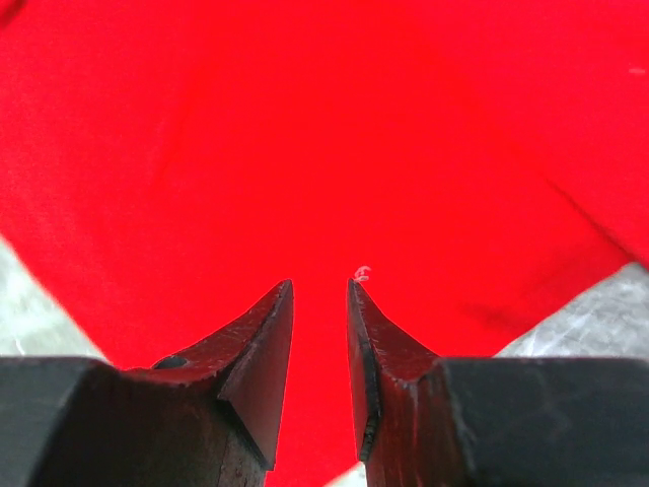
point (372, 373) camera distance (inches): 2.6
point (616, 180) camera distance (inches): 7.8
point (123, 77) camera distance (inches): 9.0
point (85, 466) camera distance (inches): 1.3
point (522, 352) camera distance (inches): 9.0
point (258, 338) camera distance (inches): 3.6
